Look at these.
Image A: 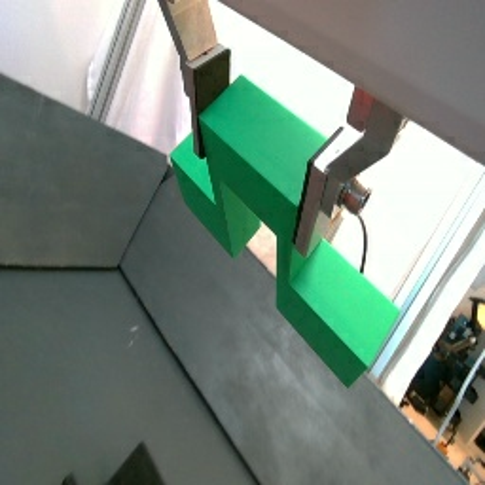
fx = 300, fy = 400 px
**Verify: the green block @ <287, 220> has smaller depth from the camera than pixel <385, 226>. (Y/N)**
Y

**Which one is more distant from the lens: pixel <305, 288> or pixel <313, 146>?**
pixel <305, 288>

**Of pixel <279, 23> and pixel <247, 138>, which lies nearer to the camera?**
pixel <279, 23>

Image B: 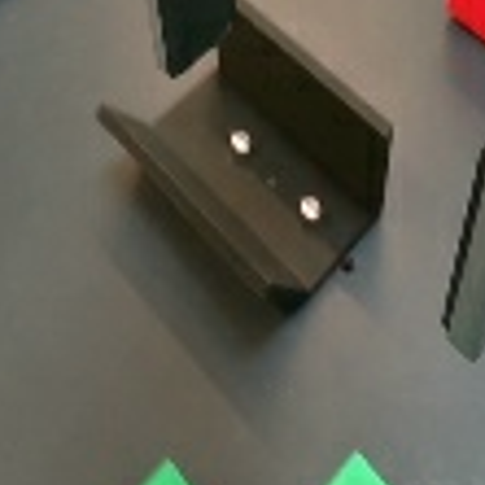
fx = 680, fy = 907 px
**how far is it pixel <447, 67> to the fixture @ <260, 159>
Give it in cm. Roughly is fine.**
13 cm

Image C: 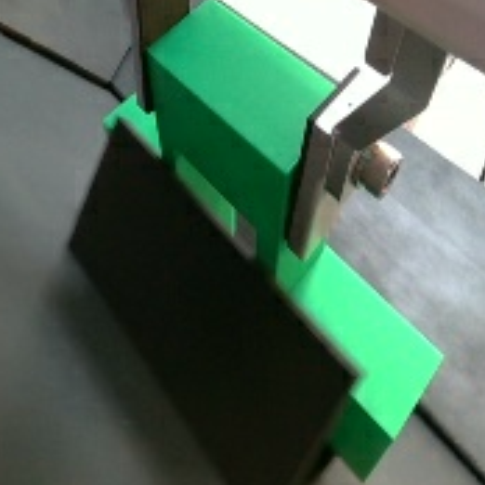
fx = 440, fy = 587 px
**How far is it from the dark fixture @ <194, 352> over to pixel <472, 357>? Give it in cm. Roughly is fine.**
28 cm

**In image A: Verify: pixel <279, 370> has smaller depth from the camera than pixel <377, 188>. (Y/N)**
Y

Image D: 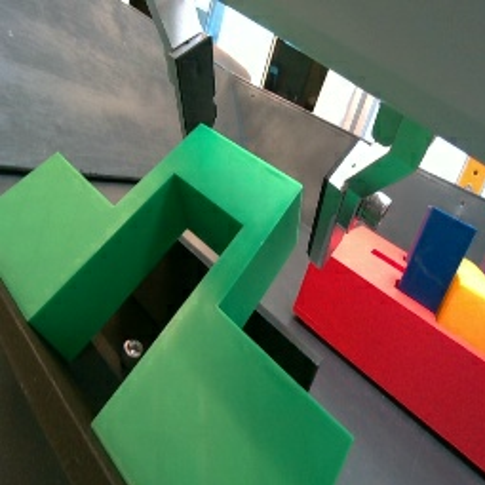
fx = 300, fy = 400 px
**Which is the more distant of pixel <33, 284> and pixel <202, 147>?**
pixel <202, 147>

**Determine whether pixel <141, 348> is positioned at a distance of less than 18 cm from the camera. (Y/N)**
Y

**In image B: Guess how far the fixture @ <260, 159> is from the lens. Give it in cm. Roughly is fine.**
37 cm

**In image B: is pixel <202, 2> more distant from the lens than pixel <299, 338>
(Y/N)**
N

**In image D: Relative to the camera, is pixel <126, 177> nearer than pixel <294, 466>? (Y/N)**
N

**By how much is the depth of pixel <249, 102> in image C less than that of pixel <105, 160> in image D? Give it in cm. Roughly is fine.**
19 cm

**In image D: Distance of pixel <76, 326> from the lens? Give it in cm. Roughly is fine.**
12 cm

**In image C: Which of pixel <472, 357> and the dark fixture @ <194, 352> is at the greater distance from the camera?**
pixel <472, 357>

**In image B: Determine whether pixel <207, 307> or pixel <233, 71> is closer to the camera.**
pixel <207, 307>

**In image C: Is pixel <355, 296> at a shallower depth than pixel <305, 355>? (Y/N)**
N

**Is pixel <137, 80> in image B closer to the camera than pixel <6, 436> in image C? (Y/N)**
N

